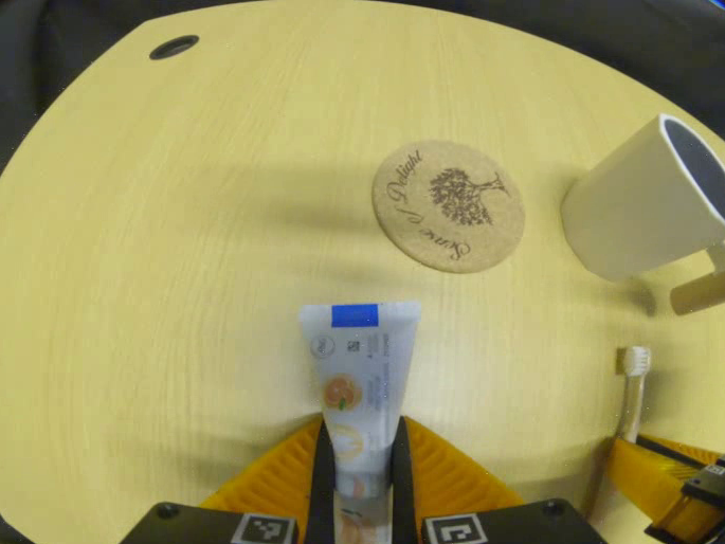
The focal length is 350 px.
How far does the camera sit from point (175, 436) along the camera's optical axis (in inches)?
5.40

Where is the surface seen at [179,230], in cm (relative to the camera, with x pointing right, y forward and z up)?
(-9.9, 16.4, 2.7)

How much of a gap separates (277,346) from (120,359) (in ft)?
0.302

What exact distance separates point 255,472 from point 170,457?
0.283 ft

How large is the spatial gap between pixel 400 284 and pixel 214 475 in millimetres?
151

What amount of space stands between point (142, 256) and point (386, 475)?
17.2 cm

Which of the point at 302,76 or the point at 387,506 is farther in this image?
the point at 302,76

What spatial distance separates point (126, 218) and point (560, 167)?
28.1cm

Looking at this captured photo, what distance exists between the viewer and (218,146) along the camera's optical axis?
7.00 inches

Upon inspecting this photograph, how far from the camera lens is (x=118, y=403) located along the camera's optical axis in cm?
13.7

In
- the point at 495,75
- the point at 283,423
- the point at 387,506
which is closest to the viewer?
the point at 387,506

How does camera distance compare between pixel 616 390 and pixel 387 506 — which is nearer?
pixel 387 506

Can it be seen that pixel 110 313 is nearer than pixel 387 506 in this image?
No

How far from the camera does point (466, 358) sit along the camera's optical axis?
0.526 ft

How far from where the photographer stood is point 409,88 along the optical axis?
7.78 inches

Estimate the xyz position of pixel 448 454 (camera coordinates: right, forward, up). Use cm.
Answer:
(3.2, 10.3, -7.5)

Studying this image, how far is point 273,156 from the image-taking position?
0.586ft

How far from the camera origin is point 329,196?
176 millimetres

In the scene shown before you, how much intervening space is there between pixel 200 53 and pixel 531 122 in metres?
0.259

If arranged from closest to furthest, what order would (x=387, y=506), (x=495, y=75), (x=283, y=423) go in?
(x=387, y=506) → (x=283, y=423) → (x=495, y=75)

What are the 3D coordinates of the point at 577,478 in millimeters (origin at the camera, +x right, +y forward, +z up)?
(139, 144, -147)

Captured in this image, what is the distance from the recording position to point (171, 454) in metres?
0.134

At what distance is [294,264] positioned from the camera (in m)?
0.166
